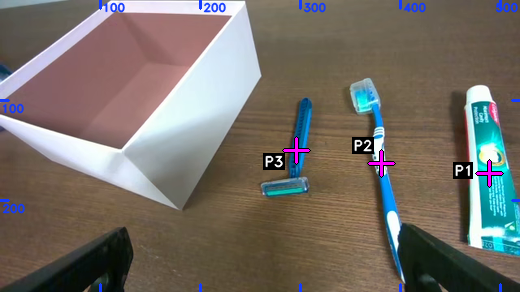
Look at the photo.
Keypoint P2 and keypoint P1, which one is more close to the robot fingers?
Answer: keypoint P2
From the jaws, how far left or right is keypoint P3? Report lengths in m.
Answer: right 0.036
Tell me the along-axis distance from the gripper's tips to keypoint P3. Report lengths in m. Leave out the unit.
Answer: 0.150
